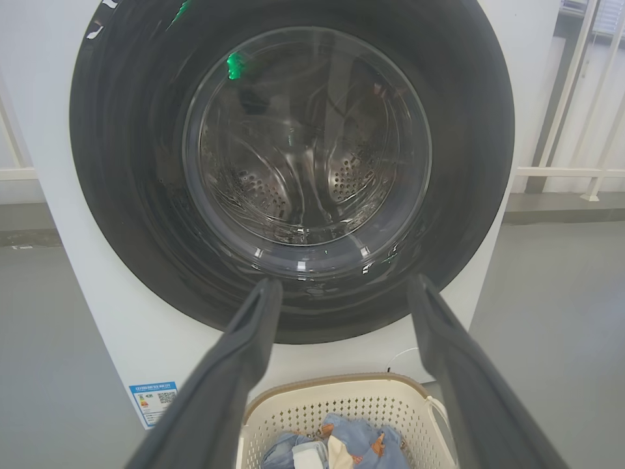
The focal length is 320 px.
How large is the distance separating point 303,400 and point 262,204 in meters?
0.311

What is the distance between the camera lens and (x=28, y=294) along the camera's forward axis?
0.918 m

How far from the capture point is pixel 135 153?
343mm

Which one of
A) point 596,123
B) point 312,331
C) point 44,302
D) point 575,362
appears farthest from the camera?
point 596,123

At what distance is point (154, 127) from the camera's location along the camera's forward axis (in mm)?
341

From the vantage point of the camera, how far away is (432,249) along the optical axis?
42.0 cm

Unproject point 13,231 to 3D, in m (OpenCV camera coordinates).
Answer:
(-0.914, -0.010, 1.066)

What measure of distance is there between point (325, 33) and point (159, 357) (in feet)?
1.567

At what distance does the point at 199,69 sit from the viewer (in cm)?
32.5

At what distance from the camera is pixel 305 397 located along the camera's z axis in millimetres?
512

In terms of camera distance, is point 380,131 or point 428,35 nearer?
point 428,35

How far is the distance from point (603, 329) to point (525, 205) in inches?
29.72

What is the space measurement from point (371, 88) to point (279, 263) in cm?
25.8

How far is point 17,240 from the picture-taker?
1088 mm

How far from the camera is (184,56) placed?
12.22 inches

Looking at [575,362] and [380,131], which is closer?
[380,131]

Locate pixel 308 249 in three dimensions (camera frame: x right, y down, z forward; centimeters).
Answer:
(-0.4, 2.4, 48.5)

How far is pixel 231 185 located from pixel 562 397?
73.9cm

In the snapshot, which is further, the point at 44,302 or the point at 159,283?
the point at 44,302

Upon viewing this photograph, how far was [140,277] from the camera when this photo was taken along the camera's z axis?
39.6cm

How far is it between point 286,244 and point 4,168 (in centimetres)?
108.3

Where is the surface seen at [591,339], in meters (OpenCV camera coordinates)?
(0.696, 0.265, 0.723)

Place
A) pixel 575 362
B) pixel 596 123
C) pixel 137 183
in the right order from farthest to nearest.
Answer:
pixel 596 123, pixel 575 362, pixel 137 183
